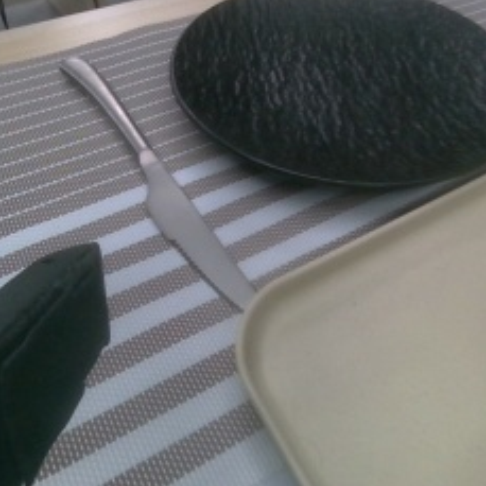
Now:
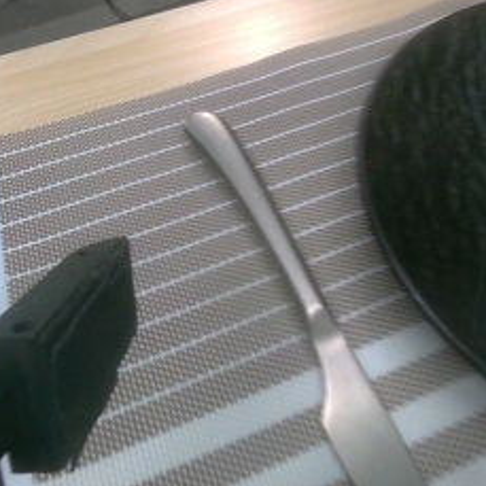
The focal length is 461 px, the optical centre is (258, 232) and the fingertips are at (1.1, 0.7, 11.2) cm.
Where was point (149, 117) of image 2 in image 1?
[36, 68]
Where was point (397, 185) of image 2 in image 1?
[197, 78]
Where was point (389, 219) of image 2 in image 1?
[187, 93]
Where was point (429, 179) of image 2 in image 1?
[221, 78]
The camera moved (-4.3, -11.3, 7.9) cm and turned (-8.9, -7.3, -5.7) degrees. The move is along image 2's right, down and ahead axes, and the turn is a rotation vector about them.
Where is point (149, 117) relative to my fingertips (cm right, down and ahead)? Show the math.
Match in image 1: (36, 68)
Lens distortion: small
With the camera's turn undone = (36, 68) rotated by (8.9, 7.3, 5.7) degrees = (112, -27)
Disparity in y = -27 - 117 = -144 px
Pixels from centre = -27 - 232 = -259 px
Depth = (focal length * move down - pixels from centre * move ahead) / disparity = (461 * (-11.3) - (-259) * 7.9) / (-144) = (-5209.3 - (-2046.1)) / (-144) = -3163.2 / (-144) = 22.0 cm
Right of the camera = (x - centre x) * depth / focal length = (149 - 258) * 22.0 / 461 = -5.2 cm
Down from the camera = (y - centre y) * depth / focal length = (117 - 232) * 22.0 / 461 = -5.5 cm
Offset = (right, down, depth) - fingertips = (-5.2, -5.5, 22.0) - (1.1, 0.7, 11.2) = (-6.3, -6.2, 10.8) cm
If I closed now, would that point be between the fingertips? no
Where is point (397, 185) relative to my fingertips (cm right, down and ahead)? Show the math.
Match in image 1: (197, 78)
Lens distortion: small
With the camera's turn undone = (197, 78) rotated by (8.9, 7.3, 5.7) degrees = (274, -8)
Disparity in y = -8 - 185 = -193 px
Pixels from centre = -8 - 232 = -240 px
Depth = (focal length * move down - pixels from centre * move ahead) / disparity = (461 * (-11.3) - (-240) * 7.9) / (-193) = (-5209.3 - (-1896)) / (-193) = -3313.3 / (-193) = 17.2 cm
Right of the camera = (x - centre x) * depth / focal length = (397 - 258) * 17.2 / 461 = 5.2 cm
Down from the camera = (y - centre y) * depth / focal length = (185 - 232) * 17.2 / 461 = -1.8 cm
Offset = (right, down, depth) - fingertips = (5.2, -1.8, 17.2) - (1.1, 0.7, 11.2) = (4.1, -2.5, 6.0) cm
If I closed now, would that point be between the fingertips? no
